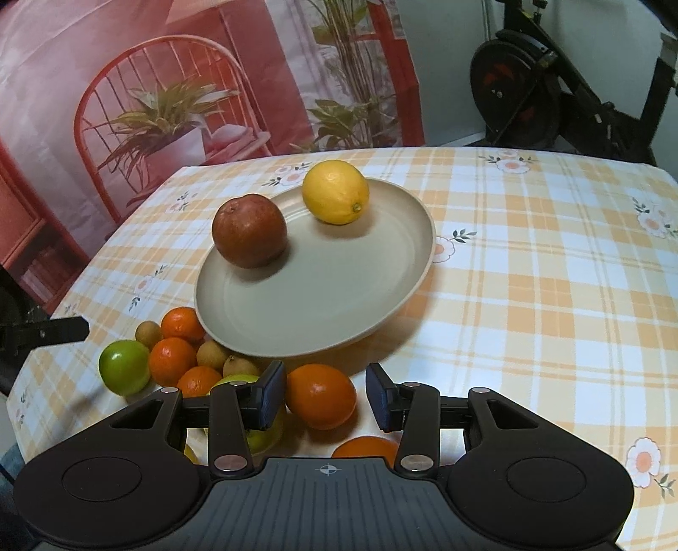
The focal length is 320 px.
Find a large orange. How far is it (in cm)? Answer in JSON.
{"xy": [321, 396], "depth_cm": 15.2}
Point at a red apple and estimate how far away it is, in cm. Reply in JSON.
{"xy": [249, 231], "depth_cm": 24.0}
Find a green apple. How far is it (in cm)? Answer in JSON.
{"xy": [124, 367], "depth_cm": 20.4}
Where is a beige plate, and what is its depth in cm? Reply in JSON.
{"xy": [339, 305], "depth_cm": 22.4}
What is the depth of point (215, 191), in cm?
43.8
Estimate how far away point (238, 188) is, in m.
0.416
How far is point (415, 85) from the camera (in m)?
0.779
